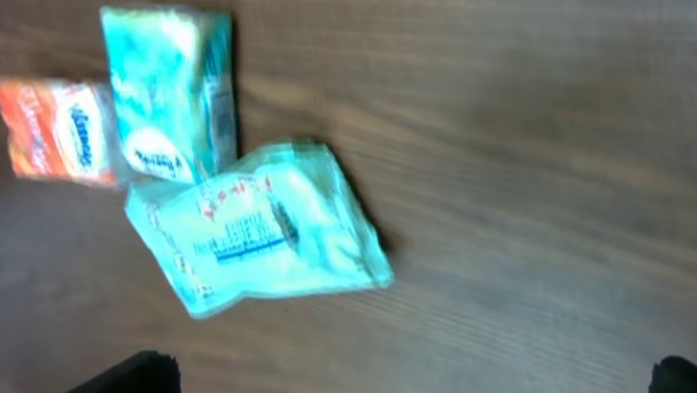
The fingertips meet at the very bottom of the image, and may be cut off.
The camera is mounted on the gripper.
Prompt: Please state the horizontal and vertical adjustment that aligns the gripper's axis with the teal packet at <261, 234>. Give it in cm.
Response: The sideways and vertical offset from the gripper's axis to the teal packet at <261, 234> is 6.9 cm to the left and 4.3 cm down.

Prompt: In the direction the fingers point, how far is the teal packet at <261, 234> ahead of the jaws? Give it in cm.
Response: To be level with the teal packet at <261, 234>, the gripper must still advance 13.1 cm.

